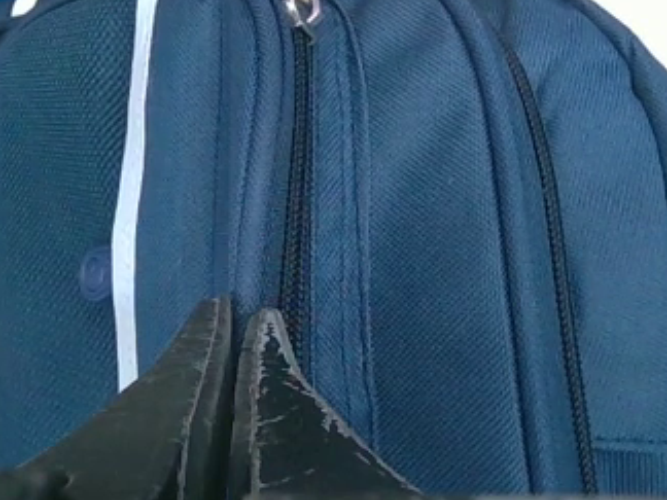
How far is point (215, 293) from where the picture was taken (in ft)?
0.51

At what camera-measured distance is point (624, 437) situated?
0.17 m

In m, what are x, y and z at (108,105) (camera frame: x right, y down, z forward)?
(-0.052, -0.033, 0.181)

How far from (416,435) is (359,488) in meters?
0.08

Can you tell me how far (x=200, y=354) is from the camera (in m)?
0.11

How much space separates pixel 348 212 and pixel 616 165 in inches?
2.46

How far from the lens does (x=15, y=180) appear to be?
0.19 meters

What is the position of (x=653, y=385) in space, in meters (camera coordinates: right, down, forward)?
(0.064, 0.027, 0.167)

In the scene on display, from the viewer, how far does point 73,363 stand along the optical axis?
0.18m

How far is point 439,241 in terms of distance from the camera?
16.0 cm

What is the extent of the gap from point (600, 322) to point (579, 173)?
32 millimetres

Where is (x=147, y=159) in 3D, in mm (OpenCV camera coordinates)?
(-41, -20, 173)

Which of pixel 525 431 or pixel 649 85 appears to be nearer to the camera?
pixel 525 431

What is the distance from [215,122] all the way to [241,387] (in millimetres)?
79

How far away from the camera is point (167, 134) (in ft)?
0.56

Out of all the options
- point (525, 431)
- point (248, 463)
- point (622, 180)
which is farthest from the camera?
point (622, 180)

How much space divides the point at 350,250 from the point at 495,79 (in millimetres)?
48

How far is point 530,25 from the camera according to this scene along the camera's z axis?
18.6 cm

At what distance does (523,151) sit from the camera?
0.17m

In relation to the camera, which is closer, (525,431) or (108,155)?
(525,431)

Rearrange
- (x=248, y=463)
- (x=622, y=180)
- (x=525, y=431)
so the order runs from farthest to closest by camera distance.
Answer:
(x=622, y=180)
(x=525, y=431)
(x=248, y=463)

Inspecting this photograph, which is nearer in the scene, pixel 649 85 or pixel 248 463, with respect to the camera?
pixel 248 463

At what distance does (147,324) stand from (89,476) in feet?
0.32
